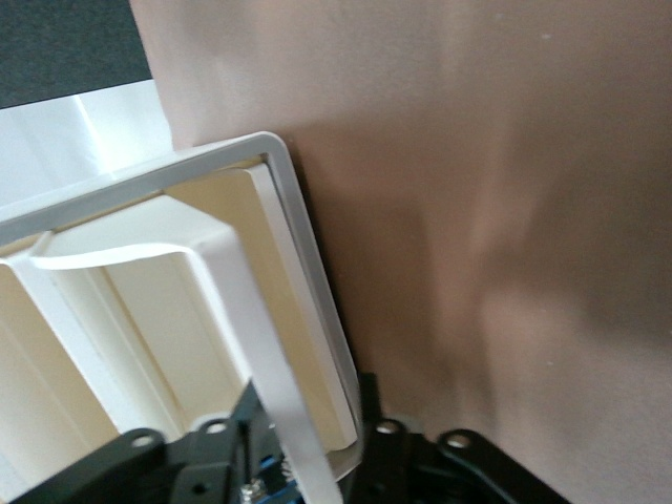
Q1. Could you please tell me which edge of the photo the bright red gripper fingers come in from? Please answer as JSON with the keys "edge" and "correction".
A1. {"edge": "bottom", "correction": "The gripper fingers are black, not bright red."}

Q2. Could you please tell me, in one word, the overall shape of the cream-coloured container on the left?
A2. Rectangular

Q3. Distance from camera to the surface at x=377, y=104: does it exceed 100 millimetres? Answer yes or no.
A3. Yes

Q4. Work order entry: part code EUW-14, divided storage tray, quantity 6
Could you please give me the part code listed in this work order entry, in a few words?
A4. EUW-14

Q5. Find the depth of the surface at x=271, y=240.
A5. 287 millimetres

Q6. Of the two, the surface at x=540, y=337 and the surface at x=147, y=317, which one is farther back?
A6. The surface at x=147, y=317

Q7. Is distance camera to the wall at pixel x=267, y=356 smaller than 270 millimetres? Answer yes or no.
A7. Yes

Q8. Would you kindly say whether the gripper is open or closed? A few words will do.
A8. Partly open

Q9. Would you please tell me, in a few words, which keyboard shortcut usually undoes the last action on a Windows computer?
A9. Ctrl + Z

